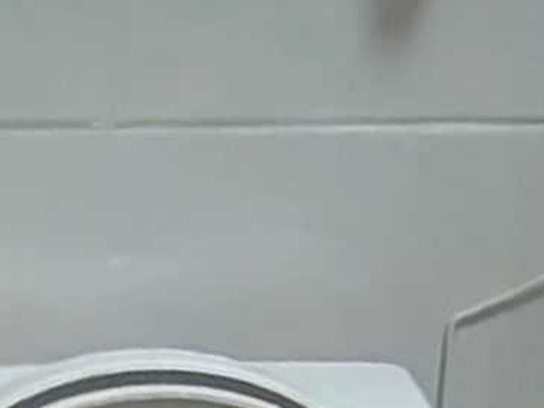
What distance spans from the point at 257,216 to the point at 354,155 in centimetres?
8.2

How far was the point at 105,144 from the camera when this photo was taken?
73.3cm

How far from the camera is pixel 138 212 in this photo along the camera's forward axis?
79.2 cm

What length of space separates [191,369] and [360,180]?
0.867 ft

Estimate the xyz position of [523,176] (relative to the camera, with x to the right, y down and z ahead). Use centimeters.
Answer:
(17.5, -1.9, 83.3)

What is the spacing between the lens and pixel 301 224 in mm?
823

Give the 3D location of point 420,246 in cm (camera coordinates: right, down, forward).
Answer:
(10.7, 3.1, 85.7)

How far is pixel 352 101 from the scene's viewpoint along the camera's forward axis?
35.85 inches

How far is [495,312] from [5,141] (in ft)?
1.268

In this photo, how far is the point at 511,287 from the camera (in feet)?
2.909

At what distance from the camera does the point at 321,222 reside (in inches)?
32.53

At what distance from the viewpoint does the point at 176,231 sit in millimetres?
807

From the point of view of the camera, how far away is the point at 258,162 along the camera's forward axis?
0.780 meters

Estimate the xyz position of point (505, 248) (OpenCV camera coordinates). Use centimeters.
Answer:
(17.2, 3.3, 87.3)

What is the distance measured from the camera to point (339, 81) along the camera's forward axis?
89.0 cm

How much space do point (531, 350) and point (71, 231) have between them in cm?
36.3

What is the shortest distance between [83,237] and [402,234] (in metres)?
0.230
